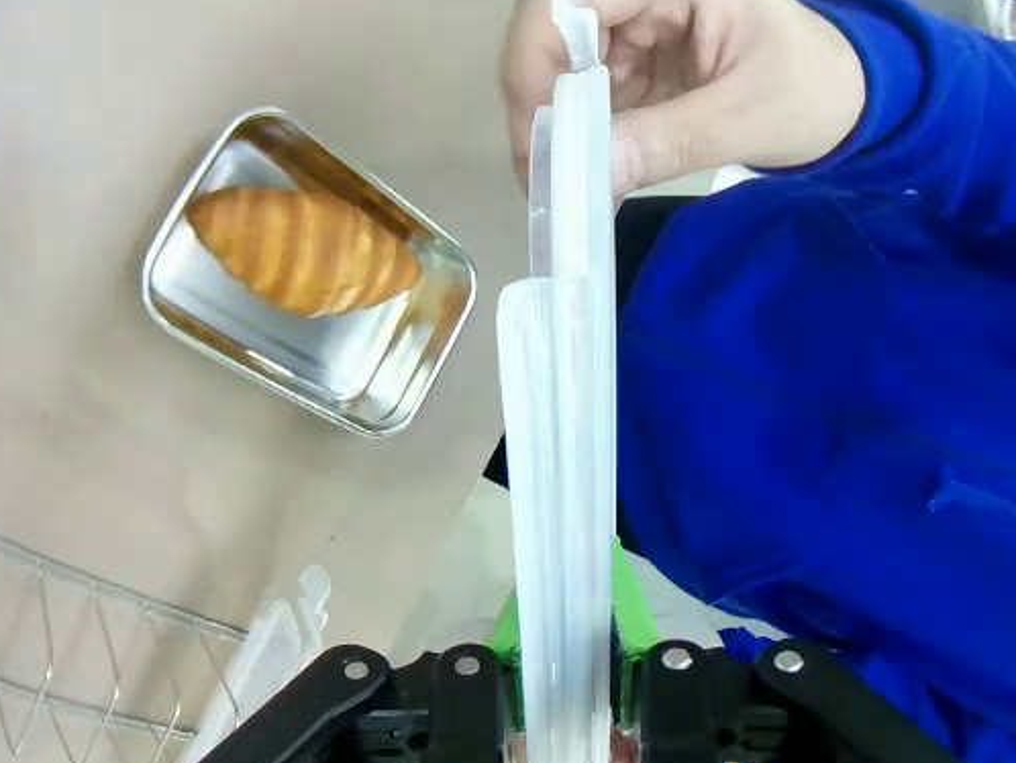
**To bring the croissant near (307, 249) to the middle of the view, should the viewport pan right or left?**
left

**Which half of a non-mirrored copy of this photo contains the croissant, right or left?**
left

